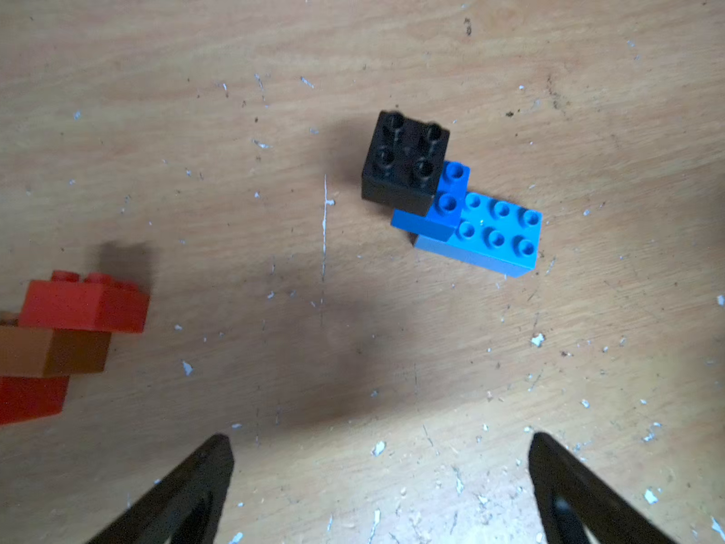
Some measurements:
Query: Along the optical axis, what's the offset from the black brick seen at <407, 159> to the longer light blue brick seen at <497, 236>? Roughly is fine. Tell me briefly.
Result: Depth difference is 3 centimetres.
Query: Along the viewing direction, how far away is point <229, 69>? Roughly is fine. Tell me briefly.
Result: It's about 20 centimetres away.
Query: What distance separates the longer light blue brick seen at <497, 236> from the orange-brown brick seen at <35, 350>? Roughly is fine. Tell me briefly.
Result: It comes to 21 centimetres.
Query: Which of these is closer to the viewer: the orange-brown brick seen at <35, 350> or point <259, 108>? Tell me briefly.
Result: The orange-brown brick seen at <35, 350> sits closer.
Query: Report the depth value at point <364, 230>. Roughly is fine. Tell me briefly.
Result: About 18 centimetres from the camera.
Query: How far into the scene is point <204, 153>, counting from the camera? Roughly is fine. Tell me briefly.
Result: The camera is 18 centimetres from point <204, 153>.
